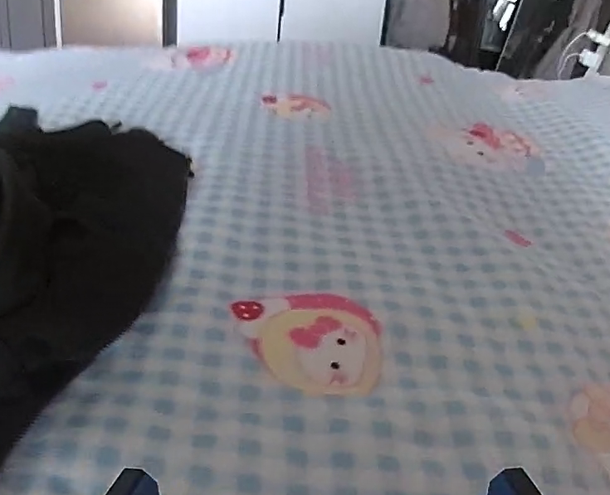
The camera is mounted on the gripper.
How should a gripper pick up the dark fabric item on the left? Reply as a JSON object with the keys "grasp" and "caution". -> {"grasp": "pinch a raised fold and lift slowly", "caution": "avoid catching the sheet underneath"}
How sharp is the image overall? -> The image is rather soft and grainy, with little fine detail.
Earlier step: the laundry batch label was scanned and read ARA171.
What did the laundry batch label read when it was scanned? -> The laundry batch label read ARA171.
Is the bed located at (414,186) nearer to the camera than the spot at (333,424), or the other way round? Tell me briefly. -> the spot at (333,424)
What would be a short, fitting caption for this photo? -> Dark cloth on checked bedding
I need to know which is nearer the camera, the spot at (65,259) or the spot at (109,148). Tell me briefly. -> It's the spot at (65,259).
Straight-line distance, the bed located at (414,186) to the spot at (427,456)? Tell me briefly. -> ~407 mm
